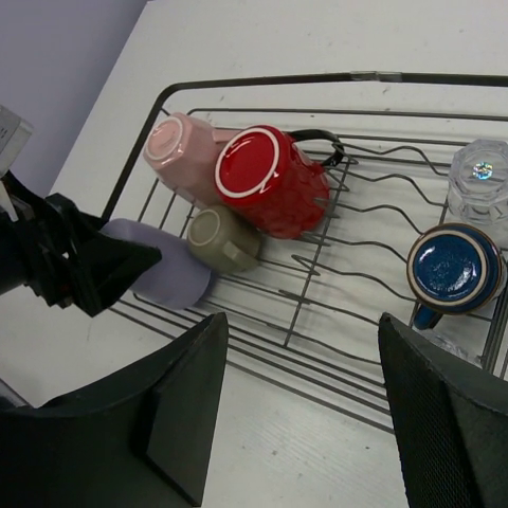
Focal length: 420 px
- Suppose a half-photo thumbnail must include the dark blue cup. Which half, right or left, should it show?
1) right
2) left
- 1
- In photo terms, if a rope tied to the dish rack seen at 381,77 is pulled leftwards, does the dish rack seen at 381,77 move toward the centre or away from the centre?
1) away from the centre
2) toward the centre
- 2
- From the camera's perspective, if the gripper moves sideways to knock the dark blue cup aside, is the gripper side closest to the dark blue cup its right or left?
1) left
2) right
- 2
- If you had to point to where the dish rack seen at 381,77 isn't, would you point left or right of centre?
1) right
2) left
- 2
